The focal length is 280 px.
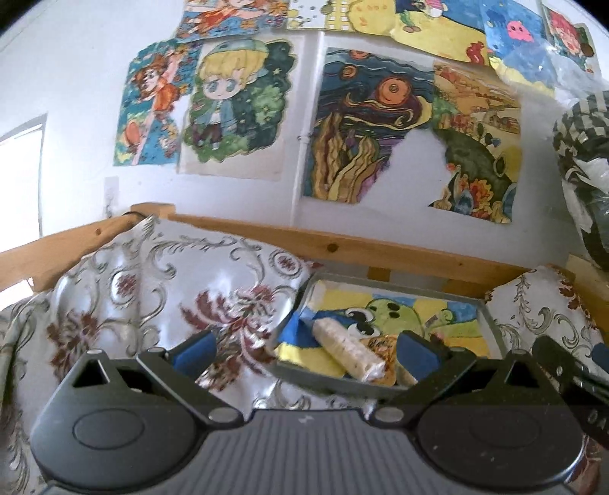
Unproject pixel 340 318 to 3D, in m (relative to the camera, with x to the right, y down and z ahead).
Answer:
(0.058, 0.094, 0.486)

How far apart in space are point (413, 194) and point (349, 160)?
164 millimetres

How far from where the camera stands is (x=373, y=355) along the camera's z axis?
1.173 ft

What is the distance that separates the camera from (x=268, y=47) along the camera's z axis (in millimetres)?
525

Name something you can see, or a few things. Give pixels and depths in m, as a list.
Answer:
- orange-brown packet [383, 344]: 0.407 m
- floral tablecloth [152, 282]: 0.354 m
- grey tray [489, 324]: 0.444 m
- pale wrapped snack bar [348, 352]: 0.364 m

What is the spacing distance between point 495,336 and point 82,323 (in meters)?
0.645

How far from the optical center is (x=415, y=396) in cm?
6.5

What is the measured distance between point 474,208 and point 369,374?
493 mm

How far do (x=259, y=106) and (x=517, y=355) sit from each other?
0.658 m

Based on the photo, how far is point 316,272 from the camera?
55.9 cm

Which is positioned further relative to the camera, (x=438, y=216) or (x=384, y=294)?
(x=438, y=216)

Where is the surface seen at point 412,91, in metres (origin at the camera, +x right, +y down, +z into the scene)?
(0.240, -0.395, 0.526)

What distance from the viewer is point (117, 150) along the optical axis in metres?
0.629

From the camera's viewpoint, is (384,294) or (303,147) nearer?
(384,294)

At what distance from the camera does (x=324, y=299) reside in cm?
52.7

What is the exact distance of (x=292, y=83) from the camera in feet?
1.798

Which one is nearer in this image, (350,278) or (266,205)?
(350,278)

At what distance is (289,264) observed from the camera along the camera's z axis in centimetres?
50.6
